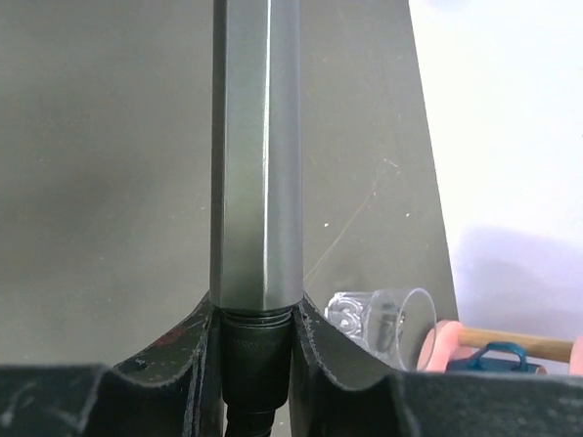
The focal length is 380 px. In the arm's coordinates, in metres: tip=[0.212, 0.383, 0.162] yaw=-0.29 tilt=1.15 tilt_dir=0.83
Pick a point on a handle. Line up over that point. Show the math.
Handle: at (255, 147)
Where the gripper would land: (106, 281)
Gap right in the image: about -0.034 m (measured in the arm's xy plane; from this camera angle, the point appears right of the landing spot)
Gap up in the image: about 0.041 m
Image right, in the arm's axes = (cos(yaw), sin(yaw)) = (cos(-0.29), sin(-0.29)) = (0.958, -0.286)
Image up, in the arm's axes = (-sin(yaw), cos(yaw)) = (0.286, 0.958)
Move = gap right * image right + gap up * image up = -0.034 * (0.958, -0.286) + 0.041 * (0.286, 0.958) = (-0.021, 0.049) m
Target = tip + move = (0.212, 0.383) + (-0.021, 0.049) = (0.191, 0.432) m
Length of the move = sqrt((-0.021)^2 + 0.049^2) = 0.053 m
Lined up before moving (within 0.02 m)? 0.053 >= 0.02, so no
